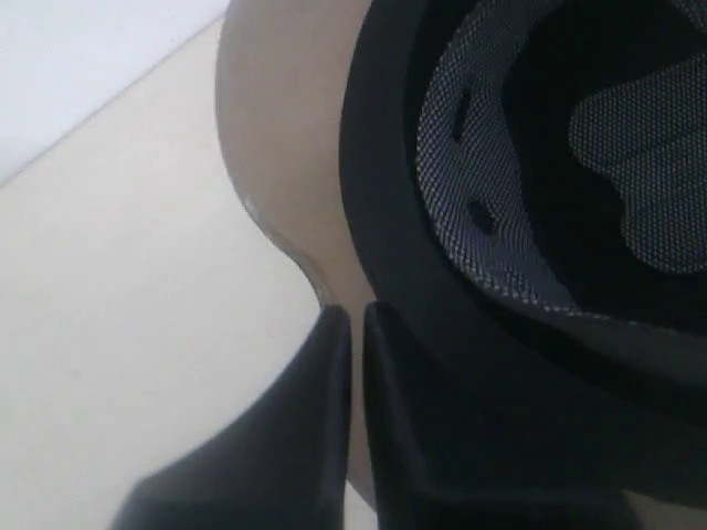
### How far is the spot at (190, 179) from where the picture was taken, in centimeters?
The camera is 35.1 cm from the spot at (190, 179).

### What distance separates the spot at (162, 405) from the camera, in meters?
Maybe 0.314 m.

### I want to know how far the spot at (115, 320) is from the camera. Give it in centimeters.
Maybe 34.1 cm.

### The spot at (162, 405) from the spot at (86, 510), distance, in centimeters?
Roughly 7.3 cm.

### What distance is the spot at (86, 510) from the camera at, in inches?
It's 12.3 in away.

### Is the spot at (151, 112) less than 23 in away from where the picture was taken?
Yes

